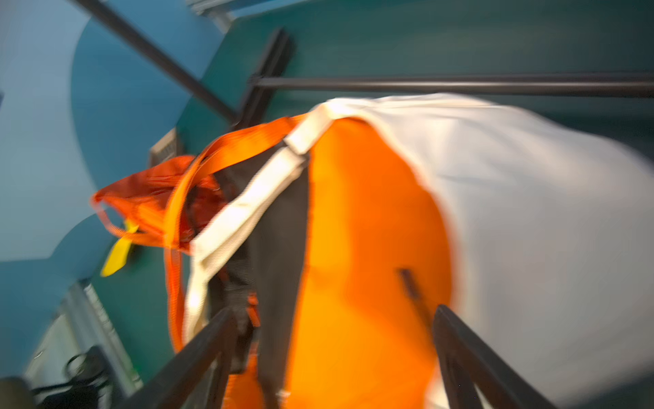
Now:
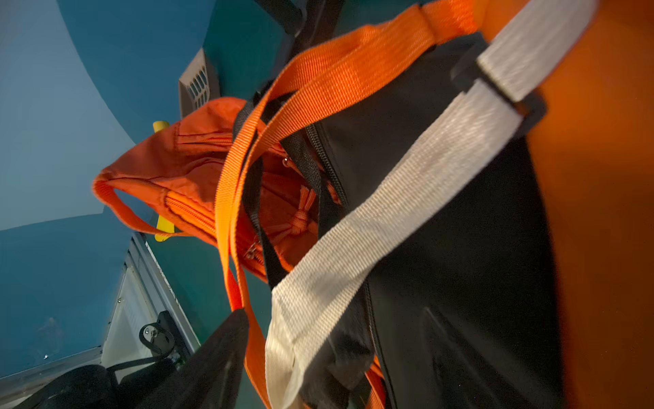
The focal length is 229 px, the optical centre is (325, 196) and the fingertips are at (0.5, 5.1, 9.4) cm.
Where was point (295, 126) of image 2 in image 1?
[218, 167]
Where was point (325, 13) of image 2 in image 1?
[255, 114]
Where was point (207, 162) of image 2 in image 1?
[165, 191]
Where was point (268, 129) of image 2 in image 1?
[202, 167]
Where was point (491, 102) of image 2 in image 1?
[287, 155]
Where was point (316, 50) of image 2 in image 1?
[233, 134]
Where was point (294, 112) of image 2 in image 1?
[217, 160]
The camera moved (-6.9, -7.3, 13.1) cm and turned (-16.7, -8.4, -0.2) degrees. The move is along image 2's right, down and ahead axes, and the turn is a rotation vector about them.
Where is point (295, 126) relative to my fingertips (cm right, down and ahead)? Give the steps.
Match in image 1: (218, 167)
Lens distortion: small
Without the rotation = (218, 167) rotated by (16.7, 8.4, 0.2) degrees = (250, 98)
Parallax in x = 250 - 295 = -45 px
Pixels from centre = 250 - 325 = -75 px
Depth = (focal length · move right - pixels from centre · move ahead) / parallax = (229 · (-6.9) - (-75) · 13.1) / (-45) = (-1580.1 - (-982.5)) / (-45) = -597.6 / (-45) = 13.3 cm
Right of the camera ≈ -1.8 cm
Down from the camera ≈ -3.8 cm
Offset = (right, down, depth) - fingertips = (-1.8, -3.8, 13.3) - (0.5, 5.1, 9.4) = (-2.3, -8.9, 3.9) cm
Between the fingers? no
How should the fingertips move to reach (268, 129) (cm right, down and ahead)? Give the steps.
Match in image 1: (202, 167)
Lens distortion: small
Without the rotation = (202, 167) rotated by (16.7, 8.4, 0.2) degrees = (235, 99)
Parallax in x = 235 - 268 = -33 px
Pixels from centre = 235 - 325 = -90 px
Depth = (focal length · move right - pixels from centre · move ahead) / parallax = (229 · (-6.9) - (-90) · 13.1) / (-33) = (-1580.1 - (-1179)) / (-33) = -401.1 / (-33) = 12.2 cm
Right of the camera ≈ -3.0 cm
Down from the camera ≈ -3.3 cm
Offset = (right, down, depth) - fingertips = (-3.0, -3.3, 12.2) - (0.5, 5.1, 9.4) = (-3.5, -8.4, 2.8) cm
Between the fingers? no
